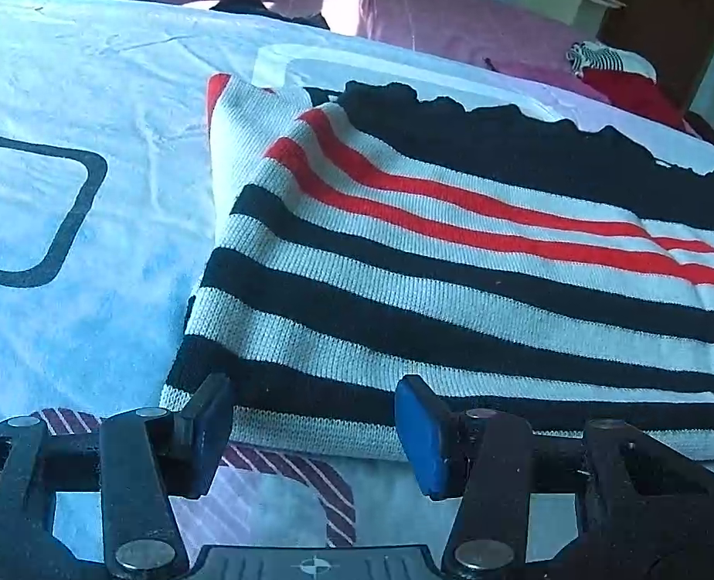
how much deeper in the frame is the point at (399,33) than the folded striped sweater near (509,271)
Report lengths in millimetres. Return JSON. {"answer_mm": 1008}
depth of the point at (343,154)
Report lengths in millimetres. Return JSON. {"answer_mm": 273}
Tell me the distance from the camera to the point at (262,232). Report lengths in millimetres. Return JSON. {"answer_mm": 208}
